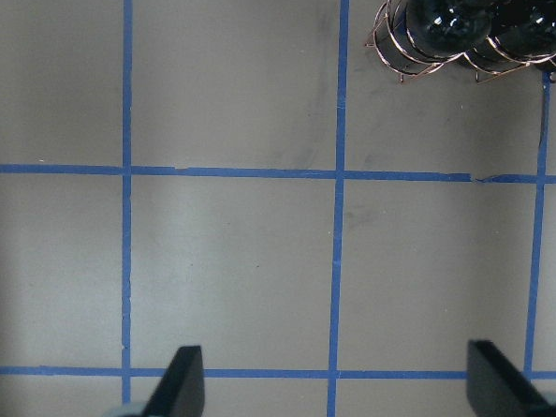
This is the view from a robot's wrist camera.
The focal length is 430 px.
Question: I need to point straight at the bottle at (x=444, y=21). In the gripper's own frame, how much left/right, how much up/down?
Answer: 9.8cm to the right, 17.2cm up

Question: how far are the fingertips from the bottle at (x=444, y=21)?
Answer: roughly 27.1cm

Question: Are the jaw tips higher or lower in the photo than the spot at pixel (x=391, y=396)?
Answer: higher

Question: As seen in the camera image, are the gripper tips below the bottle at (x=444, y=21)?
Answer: yes

